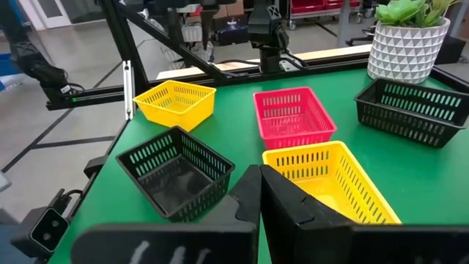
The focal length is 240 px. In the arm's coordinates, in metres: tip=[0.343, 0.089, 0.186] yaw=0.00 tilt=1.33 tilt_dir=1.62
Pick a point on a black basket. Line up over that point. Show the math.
Black basket: at (178, 171)
Spot straight below the gripper: below the picture
Offset right in the picture ≈ -0.137 m
Offset up in the picture ≈ 0.201 m
Picture right, in the arm's axes = (cos(yaw), sin(yaw)) = (cos(0.00), sin(0.00)) = (1.000, 0.000)
Picture up, in the arm's axes = (-sin(yaw), cos(yaw)) = (0.000, 1.000)
Move = offset right · picture right + offset up · picture up = -0.137 · (1.000, 0.000) + 0.201 · (0.000, 1.000) = (-0.137, 0.201) m
Target = tip + move = (0.343, 0.089) + (-0.137, 0.201) = (0.206, 0.290) m
Length of the move = √((-0.137)² + 0.201²) = 0.243 m
Lined up already (within 0.02 m)? 0.243 ≥ 0.02, so no
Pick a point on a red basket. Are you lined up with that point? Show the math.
Red basket: at (295, 123)
Spot straight below the gripper: below the picture
Offset right in the picture ≈ 0.070 m
Offset up in the picture ≈ 0.304 m
Picture right, in the arm's axes = (cos(yaw), sin(yaw)) = (cos(0.00), sin(0.00)) = (1.000, 0.000)
Picture up, in the arm's axes = (-sin(yaw), cos(yaw)) = (0.000, 1.000)
Move = offset right · picture right + offset up · picture up = 0.070 · (1.000, 0.000) + 0.304 · (0.000, 1.000) = (0.070, 0.304) m
Target = tip + move = (0.343, 0.089) + (0.070, 0.304) = (0.413, 0.393) m
Length of the move = √(0.070² + 0.304²) = 0.312 m
Lined up (within 0.02 m)? 0.312 ≥ 0.02, so no
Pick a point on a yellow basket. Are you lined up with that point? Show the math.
Yellow basket: at (321, 167)
Spot straight below the gripper: below the picture
Offset right in the picture ≈ 0.080 m
Offset up in the picture ≈ 0.168 m
Picture right, in the arm's axes = (cos(yaw), sin(yaw)) = (cos(0.00), sin(0.00)) = (1.000, 0.000)
Picture up, in the arm's axes = (-sin(yaw), cos(yaw)) = (0.000, 1.000)
Move = offset right · picture right + offset up · picture up = 0.080 · (1.000, 0.000) + 0.168 · (0.000, 1.000) = (0.080, 0.168) m
Target = tip + move = (0.343, 0.089) + (0.080, 0.168) = (0.423, 0.257) m
Length of the move = √(0.080² + 0.168²) = 0.186 m
Lined up (within 0.02 m)? 0.186 ≥ 0.02, so no
